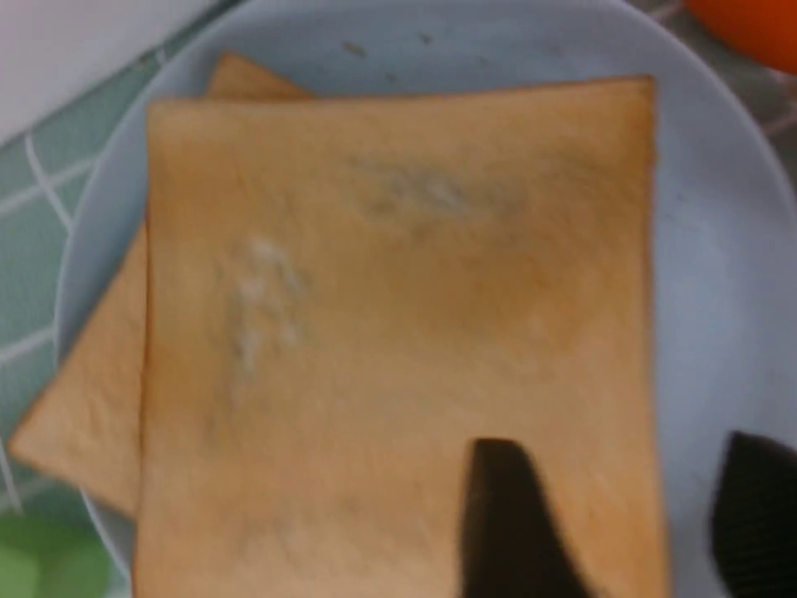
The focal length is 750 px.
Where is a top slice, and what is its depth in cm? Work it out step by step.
Position in the image: (374, 291)
Opposite edges: (149, 338), (649, 338)
Span in pixels = 649 - 149 = 500 px
True span ≈ 11.3 cm
Distance = focal length · true span / span in pixels = 750 · 11.3 / 500 = 16.9 cm
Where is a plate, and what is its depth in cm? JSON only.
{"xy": [730, 248], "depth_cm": 18.3}
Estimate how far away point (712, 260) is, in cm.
18.5
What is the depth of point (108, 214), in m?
0.209
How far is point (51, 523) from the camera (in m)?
0.217
